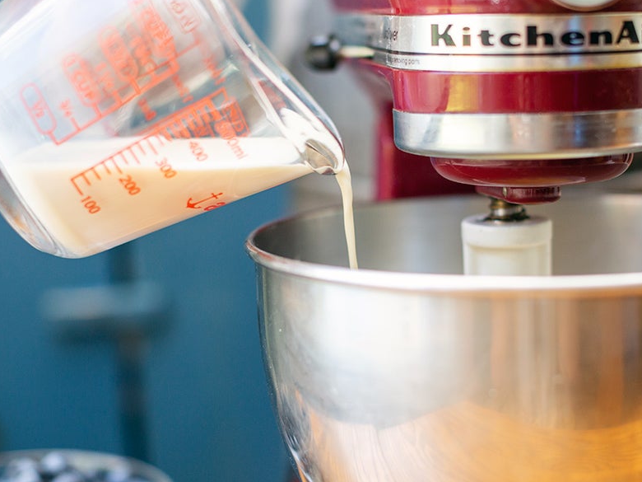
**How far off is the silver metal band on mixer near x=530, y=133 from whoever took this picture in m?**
0.578 metres.

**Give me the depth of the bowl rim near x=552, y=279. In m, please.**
0.538 metres.

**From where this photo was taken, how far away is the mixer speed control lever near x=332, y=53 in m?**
0.725 metres.

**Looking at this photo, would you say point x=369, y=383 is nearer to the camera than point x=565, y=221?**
Yes.

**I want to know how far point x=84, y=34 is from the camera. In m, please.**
0.622 metres.

